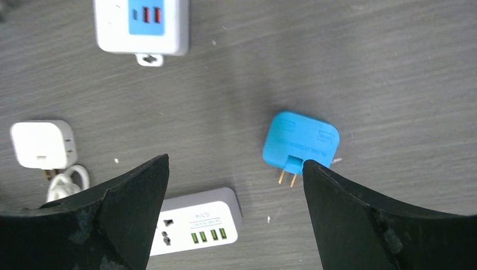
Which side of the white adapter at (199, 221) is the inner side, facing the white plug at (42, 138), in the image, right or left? Left
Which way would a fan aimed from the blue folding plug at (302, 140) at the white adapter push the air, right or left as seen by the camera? Left
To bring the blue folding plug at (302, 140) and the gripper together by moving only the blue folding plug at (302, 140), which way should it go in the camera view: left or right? Left
